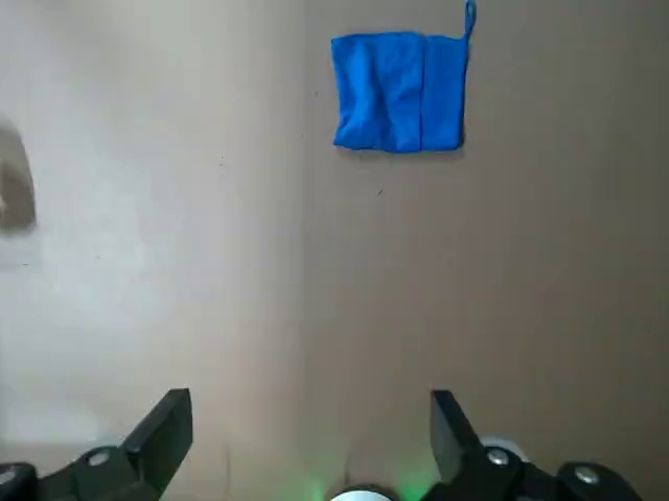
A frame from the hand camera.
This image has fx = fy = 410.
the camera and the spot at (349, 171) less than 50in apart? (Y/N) Y
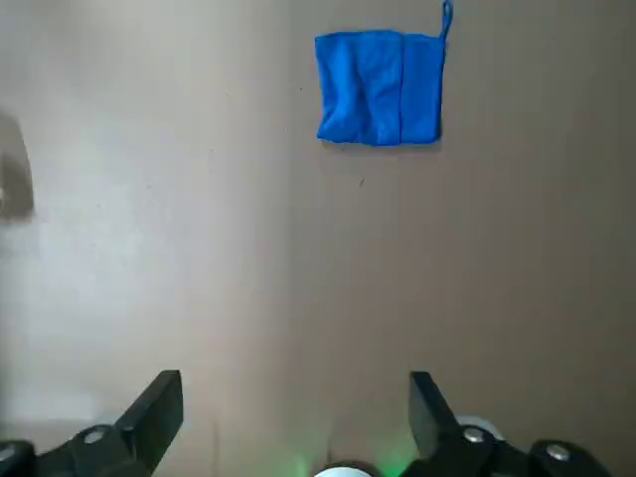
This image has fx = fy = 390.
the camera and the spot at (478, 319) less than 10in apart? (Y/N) N
